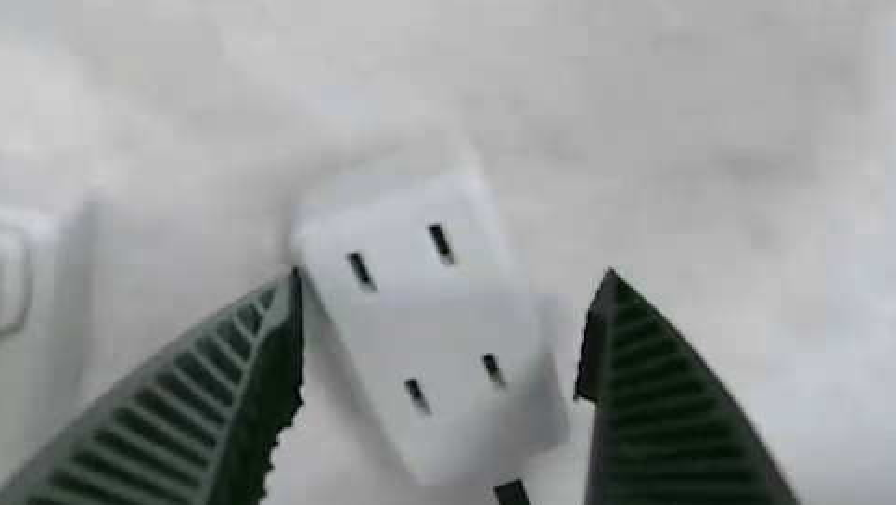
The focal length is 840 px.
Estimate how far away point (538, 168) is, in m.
0.126
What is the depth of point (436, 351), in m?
0.125
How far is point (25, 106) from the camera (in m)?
0.123
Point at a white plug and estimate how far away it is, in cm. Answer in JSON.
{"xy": [401, 247], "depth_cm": 12.0}
